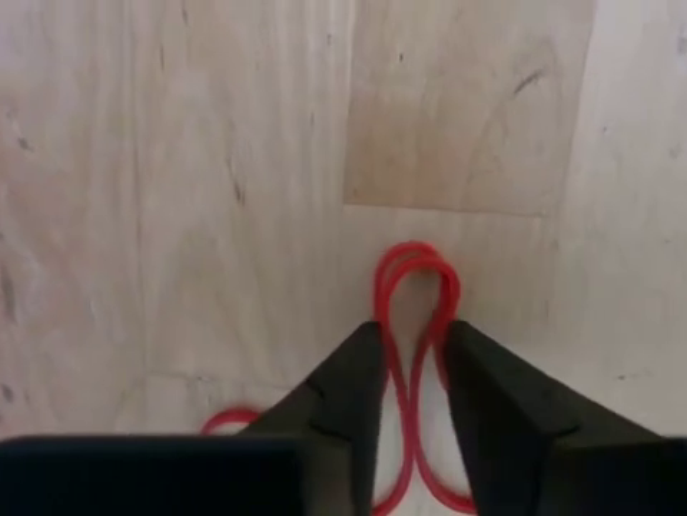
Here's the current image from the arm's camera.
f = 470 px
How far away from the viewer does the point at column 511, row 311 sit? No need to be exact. ~11 cm
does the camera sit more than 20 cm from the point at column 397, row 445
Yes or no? no
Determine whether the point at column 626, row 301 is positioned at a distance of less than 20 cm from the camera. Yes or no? yes
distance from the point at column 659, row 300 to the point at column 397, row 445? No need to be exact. ~7 cm
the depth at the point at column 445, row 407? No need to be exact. ~11 cm
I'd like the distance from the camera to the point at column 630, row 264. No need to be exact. ~10 cm
